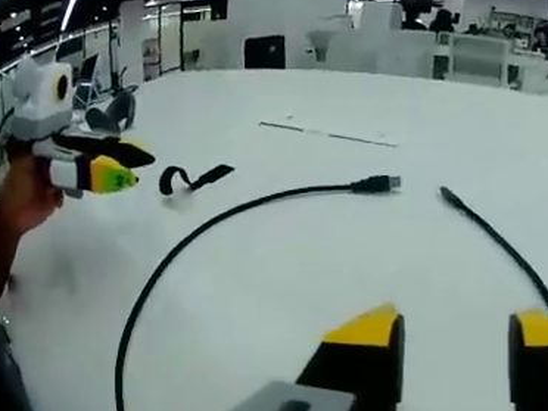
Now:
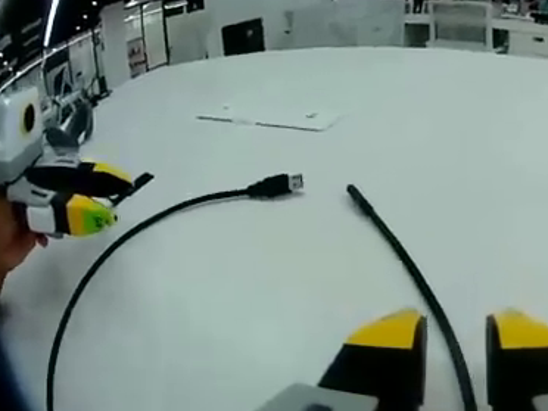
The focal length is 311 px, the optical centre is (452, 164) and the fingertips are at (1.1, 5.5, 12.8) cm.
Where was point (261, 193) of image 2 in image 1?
[364, 189]
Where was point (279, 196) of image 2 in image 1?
[378, 193]
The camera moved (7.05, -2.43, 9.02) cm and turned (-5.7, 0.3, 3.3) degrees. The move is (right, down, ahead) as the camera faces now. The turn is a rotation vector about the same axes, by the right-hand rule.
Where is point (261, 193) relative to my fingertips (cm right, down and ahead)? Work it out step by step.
Match in image 1: (364, 189)
Lens distortion: too large to triangulate
Depth by eye: about 23.0 cm
Right of the camera: about -16.4 cm
Down from the camera: about 2.5 cm
From the fingertips = (right, down, depth) - fingertips = (-16.4, 2.5, 23.0) - (1.1, 5.5, 12.8) = (-17.5, -3.0, 10.2) cm
Between the fingers? no
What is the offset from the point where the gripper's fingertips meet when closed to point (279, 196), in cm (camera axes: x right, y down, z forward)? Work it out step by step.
Match in image 1: (378, 193)
Lens distortion: too large to triangulate
Depth by eye: about 23.9 cm
Right of the camera: about -15.1 cm
Down from the camera: about 2.8 cm
From the fingertips = (right, down, depth) - fingertips = (-15.1, 2.8, 23.9) - (1.1, 5.5, 12.8) = (-16.2, -2.7, 11.1) cm
Between the fingers? no
